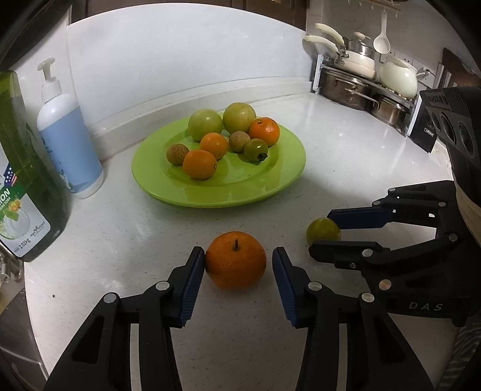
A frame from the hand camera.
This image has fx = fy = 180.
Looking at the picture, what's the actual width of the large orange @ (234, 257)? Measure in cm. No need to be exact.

4 centimeters

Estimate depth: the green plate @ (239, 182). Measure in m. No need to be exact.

0.19 meters

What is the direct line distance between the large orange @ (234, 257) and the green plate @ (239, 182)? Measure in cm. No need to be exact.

10 centimeters

